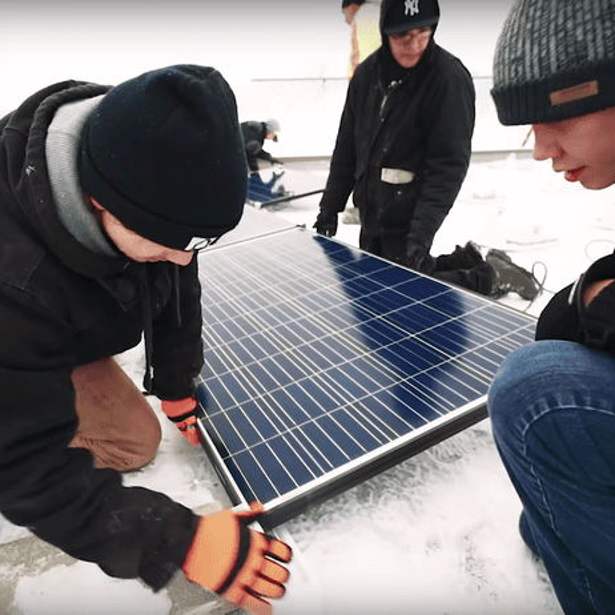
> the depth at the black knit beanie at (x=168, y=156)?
About 75.0 cm.
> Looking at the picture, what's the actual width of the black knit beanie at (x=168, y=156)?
About 24.8 cm.
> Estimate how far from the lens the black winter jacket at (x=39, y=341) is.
About 81.0 cm.
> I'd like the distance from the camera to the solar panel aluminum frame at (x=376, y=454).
About 108.2 cm.
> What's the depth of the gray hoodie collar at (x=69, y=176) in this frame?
About 81.0 cm.
